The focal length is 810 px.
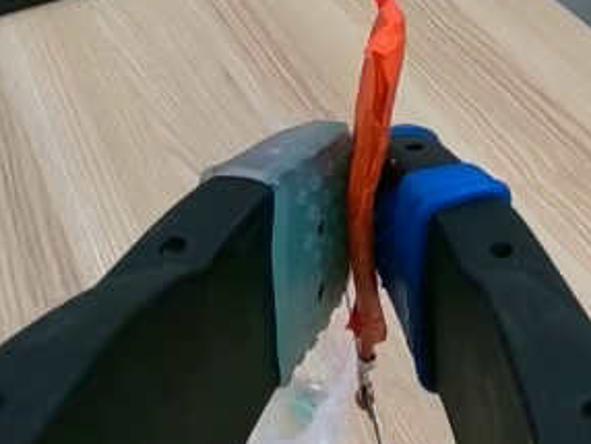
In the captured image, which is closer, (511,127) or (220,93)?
(511,127)

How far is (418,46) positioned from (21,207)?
291 mm

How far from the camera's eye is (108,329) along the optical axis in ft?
0.26

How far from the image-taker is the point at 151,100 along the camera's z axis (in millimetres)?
590

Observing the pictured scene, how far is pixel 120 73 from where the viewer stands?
0.61 m

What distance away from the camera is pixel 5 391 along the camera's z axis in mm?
71

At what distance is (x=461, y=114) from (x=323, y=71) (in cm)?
11.0

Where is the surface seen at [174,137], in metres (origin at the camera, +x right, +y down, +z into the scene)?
(-0.079, -0.058, 0.564)

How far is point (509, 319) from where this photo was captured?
7.6 cm

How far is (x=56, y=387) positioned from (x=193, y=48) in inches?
22.53

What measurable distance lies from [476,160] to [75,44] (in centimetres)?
32.2

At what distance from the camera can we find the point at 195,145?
1.822 feet

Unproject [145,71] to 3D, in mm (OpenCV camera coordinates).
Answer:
(-108, -111, 611)

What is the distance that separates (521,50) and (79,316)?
55.0 cm

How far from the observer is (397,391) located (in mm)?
423

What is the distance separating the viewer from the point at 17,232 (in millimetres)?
527

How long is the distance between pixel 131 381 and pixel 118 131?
0.51m

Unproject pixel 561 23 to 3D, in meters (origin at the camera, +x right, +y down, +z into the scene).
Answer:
(0.204, -0.153, 0.593)

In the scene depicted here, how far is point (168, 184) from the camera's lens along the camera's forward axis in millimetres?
536
